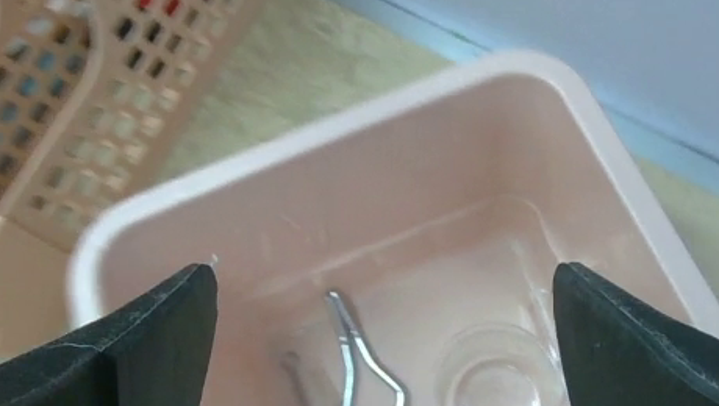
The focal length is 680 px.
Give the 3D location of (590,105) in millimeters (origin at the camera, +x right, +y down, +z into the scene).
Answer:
(86, -36, 249)

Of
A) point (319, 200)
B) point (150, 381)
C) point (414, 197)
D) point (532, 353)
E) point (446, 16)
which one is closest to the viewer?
point (150, 381)

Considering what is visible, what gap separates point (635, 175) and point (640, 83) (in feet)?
0.537

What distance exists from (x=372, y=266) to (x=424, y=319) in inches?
1.61

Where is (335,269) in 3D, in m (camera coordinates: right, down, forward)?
(-0.013, 0.036, 0.366)

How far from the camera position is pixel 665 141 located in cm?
39.3

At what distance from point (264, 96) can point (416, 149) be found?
0.195 metres

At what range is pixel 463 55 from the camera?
439 mm

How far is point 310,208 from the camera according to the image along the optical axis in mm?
305

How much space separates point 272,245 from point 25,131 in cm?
23.1

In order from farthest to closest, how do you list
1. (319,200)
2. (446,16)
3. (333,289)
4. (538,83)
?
(446,16), (333,289), (319,200), (538,83)

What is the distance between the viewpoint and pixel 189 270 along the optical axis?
13.7cm

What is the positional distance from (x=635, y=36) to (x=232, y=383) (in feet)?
0.895

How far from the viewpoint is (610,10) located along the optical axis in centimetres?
34.0

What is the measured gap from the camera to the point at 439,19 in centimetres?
44.8

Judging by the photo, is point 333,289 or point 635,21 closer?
point 635,21

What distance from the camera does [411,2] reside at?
0.455m

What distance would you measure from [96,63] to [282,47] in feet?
0.444

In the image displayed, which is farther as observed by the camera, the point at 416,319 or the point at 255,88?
the point at 255,88

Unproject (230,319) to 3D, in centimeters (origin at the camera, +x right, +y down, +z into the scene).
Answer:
(-6.7, 6.1, 35.9)

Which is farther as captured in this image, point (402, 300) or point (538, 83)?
point (402, 300)

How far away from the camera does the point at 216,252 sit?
309 mm

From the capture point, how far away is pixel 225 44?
1.546ft
